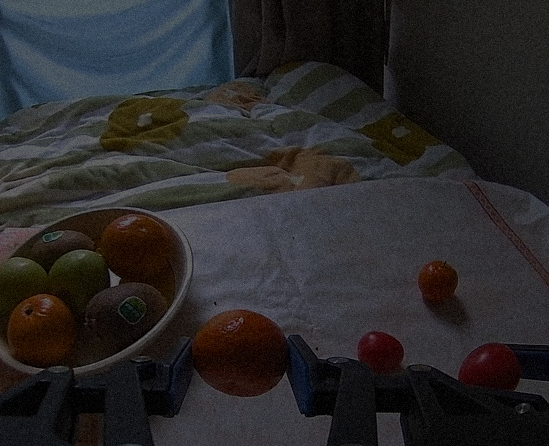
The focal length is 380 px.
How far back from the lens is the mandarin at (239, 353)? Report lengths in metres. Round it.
About 0.13 metres.

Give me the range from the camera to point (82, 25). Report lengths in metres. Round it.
Close to 1.22 metres.

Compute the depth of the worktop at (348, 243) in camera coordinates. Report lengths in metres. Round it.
About 0.38 metres from the camera.

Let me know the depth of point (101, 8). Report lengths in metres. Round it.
Roughly 1.21 metres.

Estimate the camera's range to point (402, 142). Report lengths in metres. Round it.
That's 0.93 metres.

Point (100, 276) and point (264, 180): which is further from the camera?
Point (264, 180), it's more distant.

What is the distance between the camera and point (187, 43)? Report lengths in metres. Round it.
About 1.41 metres from the camera.

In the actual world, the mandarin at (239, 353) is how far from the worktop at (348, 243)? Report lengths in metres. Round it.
Estimated: 0.27 metres.

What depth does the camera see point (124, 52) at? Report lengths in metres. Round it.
Somewhere near 1.34 metres.

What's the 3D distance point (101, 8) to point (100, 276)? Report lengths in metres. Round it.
1.40 metres or so.

